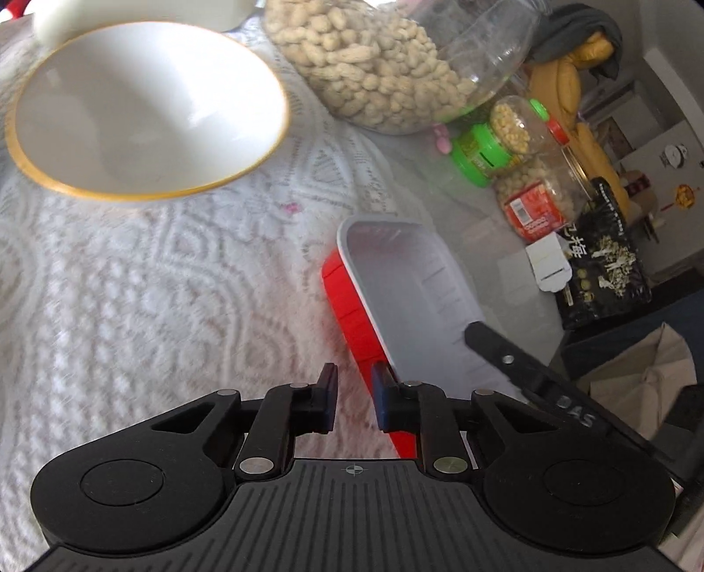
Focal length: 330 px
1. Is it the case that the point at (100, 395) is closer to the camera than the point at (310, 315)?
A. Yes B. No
A. Yes
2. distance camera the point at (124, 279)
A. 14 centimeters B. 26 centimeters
A. 14 centimeters
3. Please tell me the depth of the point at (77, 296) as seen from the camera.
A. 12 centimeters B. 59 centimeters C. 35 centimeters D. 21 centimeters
A. 12 centimeters
